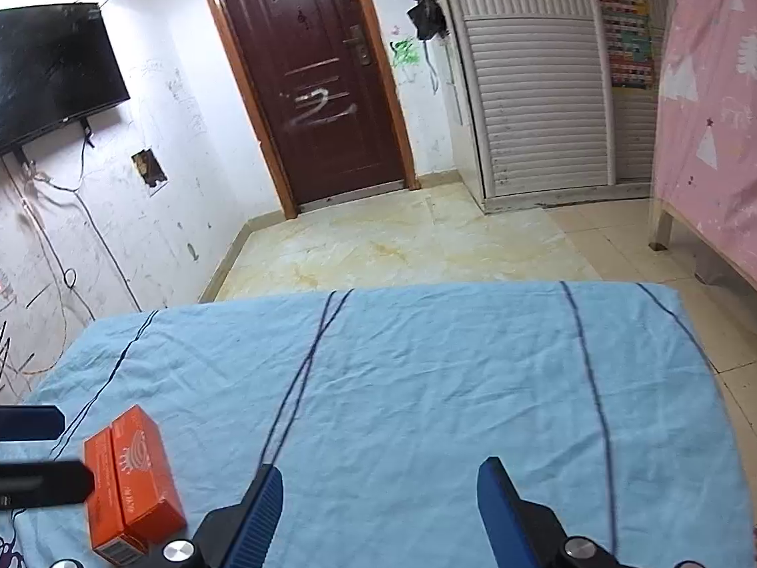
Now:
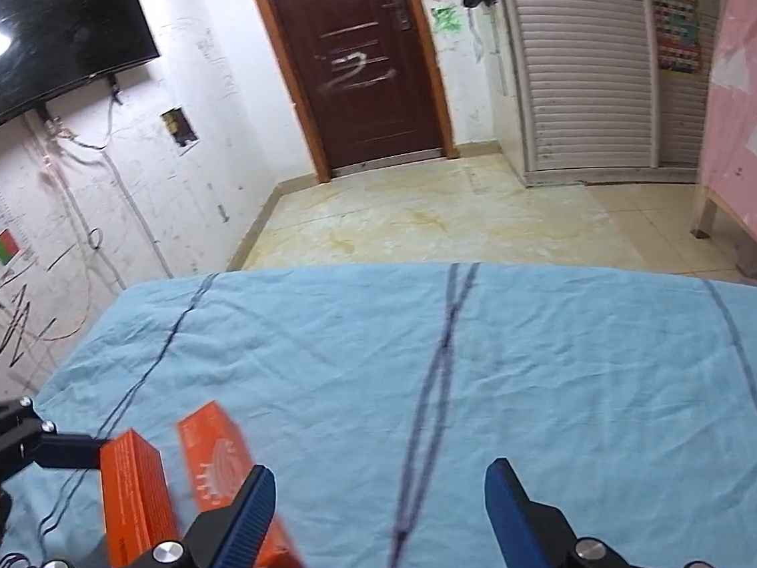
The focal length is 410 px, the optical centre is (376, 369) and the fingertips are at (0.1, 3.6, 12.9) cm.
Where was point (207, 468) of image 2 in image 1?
[126, 451]
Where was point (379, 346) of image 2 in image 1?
[262, 361]
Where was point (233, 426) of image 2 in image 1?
[152, 425]
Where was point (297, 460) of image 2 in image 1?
[192, 447]
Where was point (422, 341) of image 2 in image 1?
[293, 355]
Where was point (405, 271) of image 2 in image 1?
[296, 301]
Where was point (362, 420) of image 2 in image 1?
[239, 416]
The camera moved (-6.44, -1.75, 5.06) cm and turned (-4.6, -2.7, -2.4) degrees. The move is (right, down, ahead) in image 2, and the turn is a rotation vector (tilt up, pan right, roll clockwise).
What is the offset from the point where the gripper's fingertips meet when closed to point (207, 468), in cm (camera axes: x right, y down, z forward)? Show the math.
Match in image 1: (126, 451)
Lens distortion: too large to triangulate
Depth ≈ 16.1 cm
Right of the camera ≈ -7.2 cm
Down from the camera ≈ 4.2 cm
Offset = (right, down, depth) - fingertips = (-7.2, 4.2, 16.1) - (0.1, 3.6, 12.9) = (-7.3, 0.6, 3.2) cm
Between the fingers? no
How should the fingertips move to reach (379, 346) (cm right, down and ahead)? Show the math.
Match in image 1: (262, 361)
Lens distortion: small
With the camera's turn undone = (262, 361) rotated by (4.6, 2.7, 2.4) degrees = (283, 324)
Shift in x = 283 - 379 = -96 px
Pixels from centre = 283 - 376 = -93 px
Depth = (focal length · move right - pixels from centre · move ahead) / shift = (410 · (-6.44) - (-93) · 5.06) / (-96) = (-2640.4 - (-470.58)) / (-96) = -2169.82 / (-96) = 22.6 cm
Right of the camera = (x - centre x) · depth / focal length = (379 - 376) · 22.6 / 410 = 0.2 cm
Down from the camera = (y - centre y) · depth / focal length = (346 - 369) · 22.6 / 410 = -1.3 cm
Offset = (right, down, depth) - fingertips = (0.2, -1.3, 22.6) - (0.1, 3.6, 12.9) = (0.1, -4.9, 9.7) cm
Between the fingers? no
